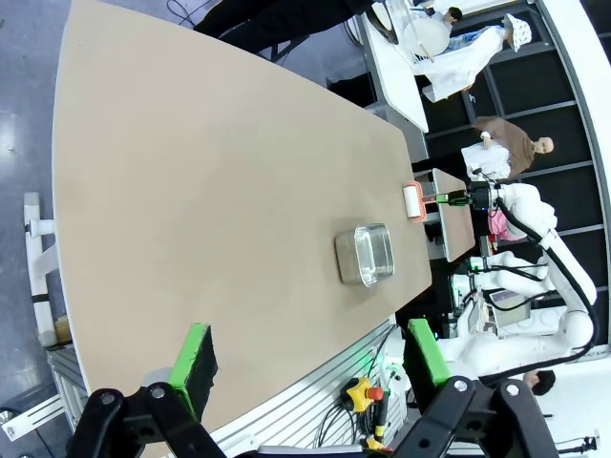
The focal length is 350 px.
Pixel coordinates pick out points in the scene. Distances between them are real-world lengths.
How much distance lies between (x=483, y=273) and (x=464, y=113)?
3.45m

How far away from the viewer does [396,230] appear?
101.4cm

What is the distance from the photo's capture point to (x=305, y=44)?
258.7 cm

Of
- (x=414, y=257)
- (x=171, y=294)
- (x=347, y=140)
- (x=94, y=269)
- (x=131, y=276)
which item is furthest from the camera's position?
(x=414, y=257)

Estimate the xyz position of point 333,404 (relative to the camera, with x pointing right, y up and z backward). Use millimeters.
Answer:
(78, -462, -866)

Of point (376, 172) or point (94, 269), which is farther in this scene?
point (376, 172)

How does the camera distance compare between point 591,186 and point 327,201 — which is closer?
point 327,201

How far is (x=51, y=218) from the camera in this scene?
942mm

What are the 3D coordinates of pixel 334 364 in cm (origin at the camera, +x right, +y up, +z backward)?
(8.0, -35.1, -89.3)

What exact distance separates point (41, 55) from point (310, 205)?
122.5 cm

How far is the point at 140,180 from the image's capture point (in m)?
0.38

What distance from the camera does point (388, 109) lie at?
1.52m

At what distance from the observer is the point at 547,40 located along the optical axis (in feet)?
11.60

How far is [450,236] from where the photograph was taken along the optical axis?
2.16 m

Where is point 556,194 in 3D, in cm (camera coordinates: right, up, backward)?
(348.8, 56.0, -391.4)

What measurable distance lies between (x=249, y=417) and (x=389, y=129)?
3.216ft

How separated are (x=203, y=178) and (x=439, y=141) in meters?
5.01

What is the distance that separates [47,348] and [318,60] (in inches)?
109.57

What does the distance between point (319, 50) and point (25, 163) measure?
101.01 inches

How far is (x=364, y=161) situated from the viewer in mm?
901

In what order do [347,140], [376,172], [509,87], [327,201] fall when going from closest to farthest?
[327,201] < [347,140] < [376,172] < [509,87]

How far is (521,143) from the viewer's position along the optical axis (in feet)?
9.00

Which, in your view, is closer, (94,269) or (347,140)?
(94,269)
